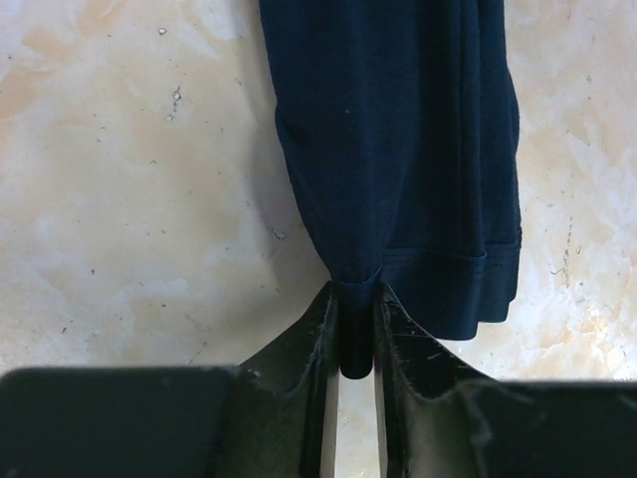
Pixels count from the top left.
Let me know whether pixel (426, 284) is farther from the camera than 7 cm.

Yes

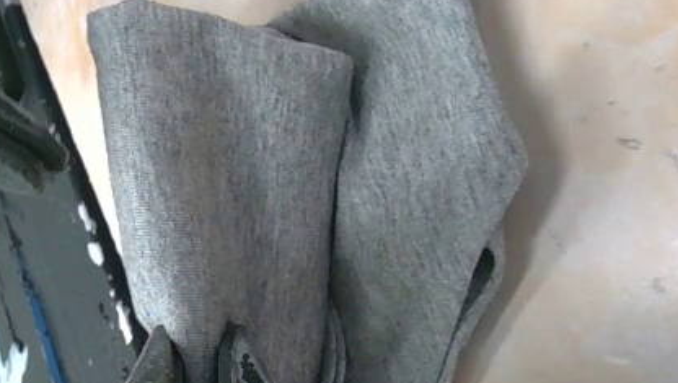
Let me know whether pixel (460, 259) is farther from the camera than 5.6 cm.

Yes

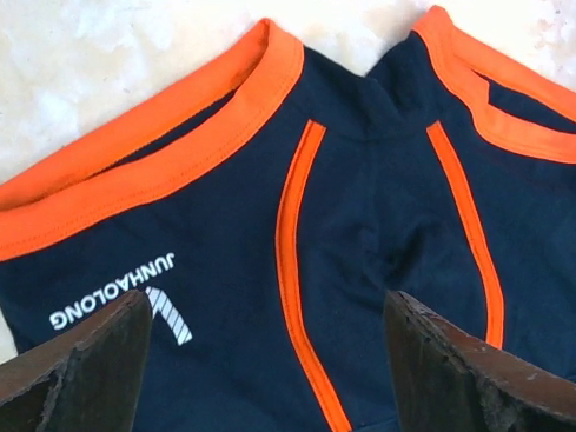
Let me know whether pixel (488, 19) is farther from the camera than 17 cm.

Yes

